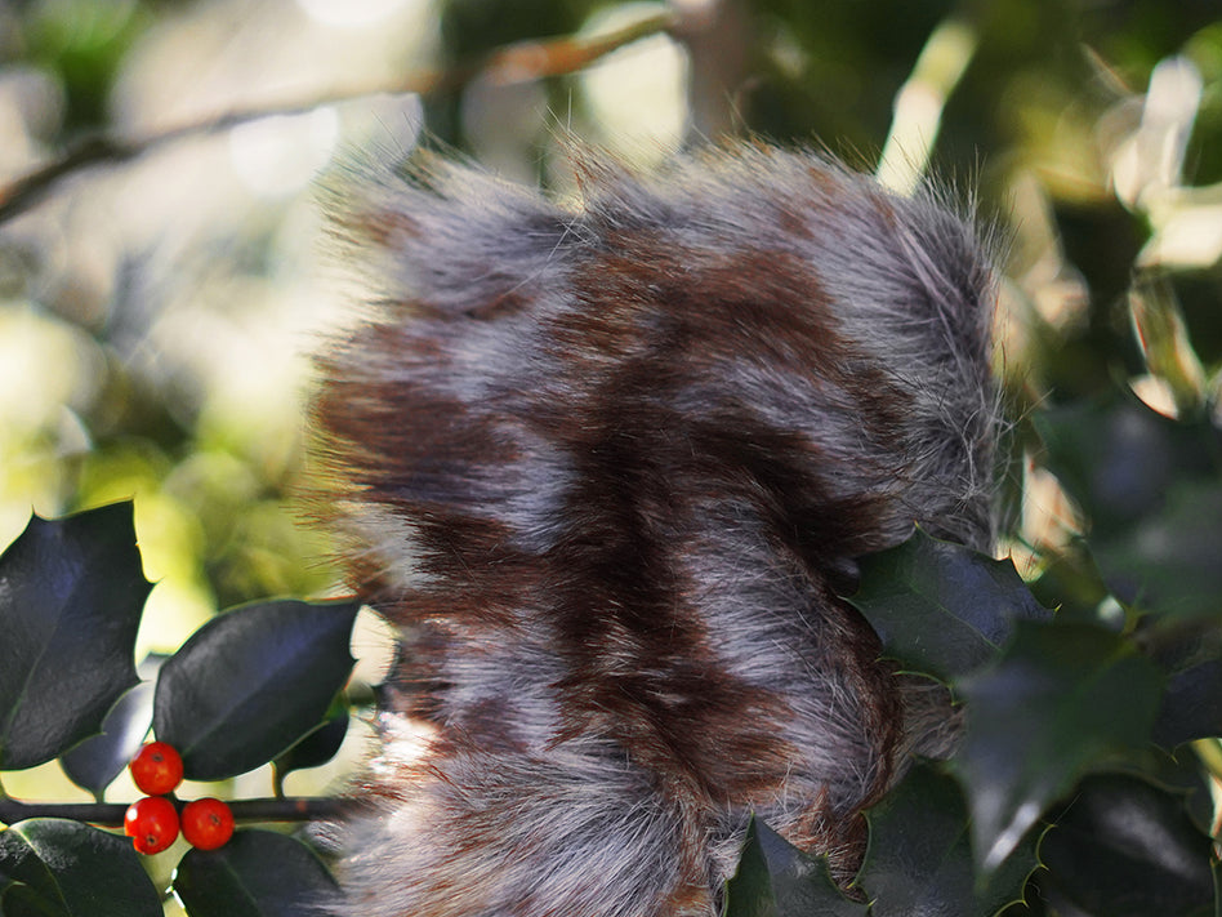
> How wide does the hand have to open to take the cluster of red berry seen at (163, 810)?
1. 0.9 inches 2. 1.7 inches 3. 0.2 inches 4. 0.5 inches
1
